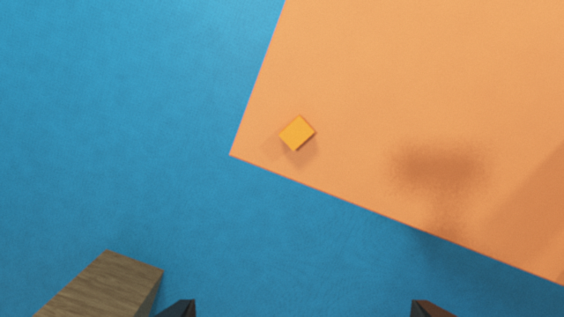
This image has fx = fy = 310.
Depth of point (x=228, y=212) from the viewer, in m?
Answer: about 1.412 m
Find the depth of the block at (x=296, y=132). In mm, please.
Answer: about 355 mm
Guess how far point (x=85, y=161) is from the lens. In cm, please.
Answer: about 137.5 cm
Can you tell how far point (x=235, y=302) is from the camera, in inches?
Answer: about 60.0 in
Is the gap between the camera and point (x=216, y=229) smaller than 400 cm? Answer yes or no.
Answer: yes
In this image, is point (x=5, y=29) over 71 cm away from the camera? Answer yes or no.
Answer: yes
